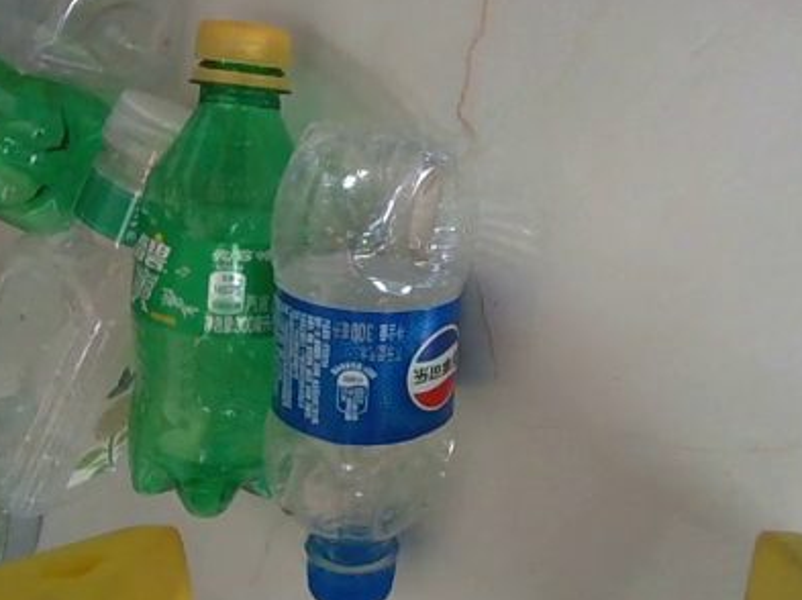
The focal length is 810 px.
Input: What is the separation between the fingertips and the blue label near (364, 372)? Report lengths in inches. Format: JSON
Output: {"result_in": 5.3}
